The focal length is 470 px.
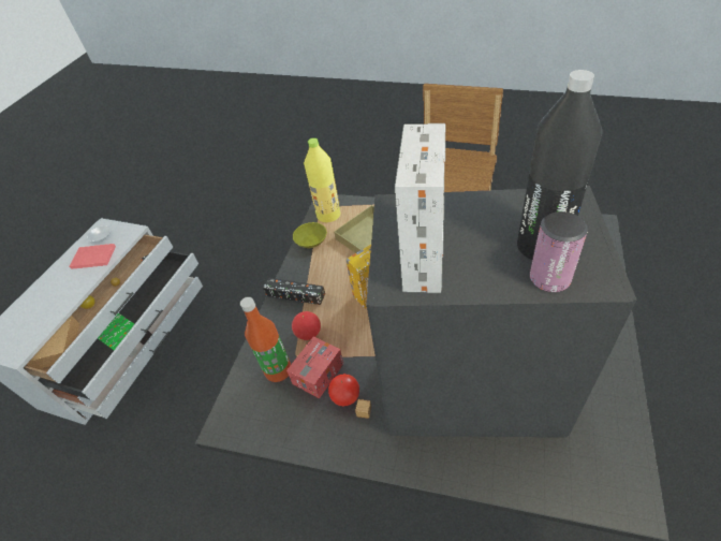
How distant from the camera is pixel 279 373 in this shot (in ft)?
4.192

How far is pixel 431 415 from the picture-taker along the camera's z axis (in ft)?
3.509

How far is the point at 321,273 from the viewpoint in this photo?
5.123 ft

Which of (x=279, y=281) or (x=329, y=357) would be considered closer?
(x=329, y=357)

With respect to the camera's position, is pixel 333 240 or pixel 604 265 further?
pixel 333 240

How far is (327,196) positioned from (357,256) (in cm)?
37.6

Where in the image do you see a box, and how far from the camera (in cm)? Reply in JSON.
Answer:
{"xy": [421, 206], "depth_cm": 65.9}

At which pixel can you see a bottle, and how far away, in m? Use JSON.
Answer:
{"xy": [322, 183], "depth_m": 1.601}

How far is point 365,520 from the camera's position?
190.5cm

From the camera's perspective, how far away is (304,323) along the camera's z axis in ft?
4.383

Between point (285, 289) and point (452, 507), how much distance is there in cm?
115.6

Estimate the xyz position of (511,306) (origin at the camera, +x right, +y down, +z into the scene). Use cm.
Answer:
(24.5, 5.8, 76.3)

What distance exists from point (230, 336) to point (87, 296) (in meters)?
0.709

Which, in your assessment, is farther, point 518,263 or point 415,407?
point 415,407

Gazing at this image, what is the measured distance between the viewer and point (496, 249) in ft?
2.765

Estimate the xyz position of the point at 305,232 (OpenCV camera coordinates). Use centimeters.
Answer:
(-19.6, -13.5, 168.6)

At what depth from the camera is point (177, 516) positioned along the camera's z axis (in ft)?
6.576

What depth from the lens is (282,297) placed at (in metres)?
1.500

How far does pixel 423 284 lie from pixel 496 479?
0.569m
